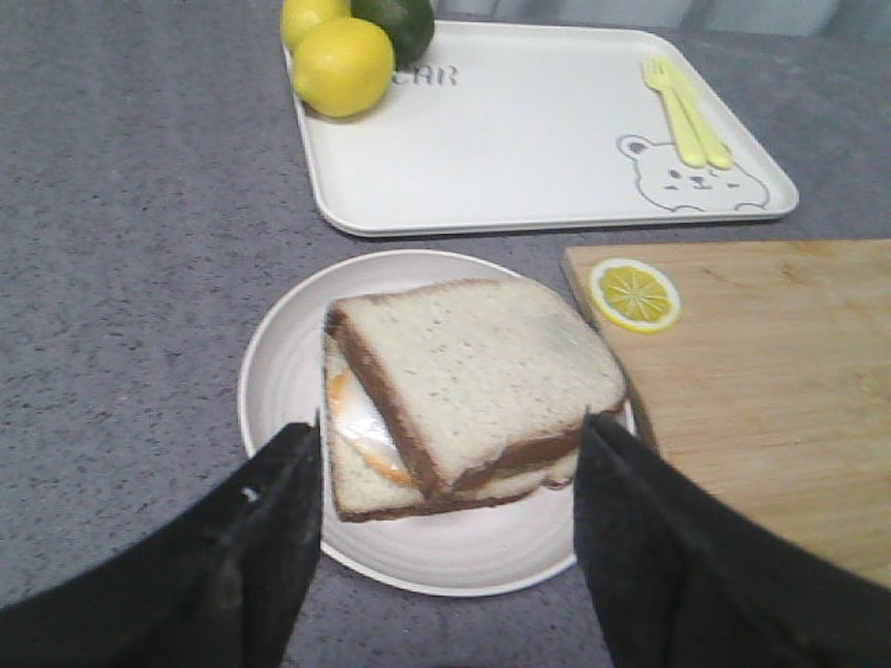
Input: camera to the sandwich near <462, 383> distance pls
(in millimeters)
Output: 316 mm
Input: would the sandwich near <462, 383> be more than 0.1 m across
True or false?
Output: true
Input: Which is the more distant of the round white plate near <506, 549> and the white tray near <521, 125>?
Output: the white tray
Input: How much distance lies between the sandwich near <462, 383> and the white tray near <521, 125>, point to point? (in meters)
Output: 0.303 m
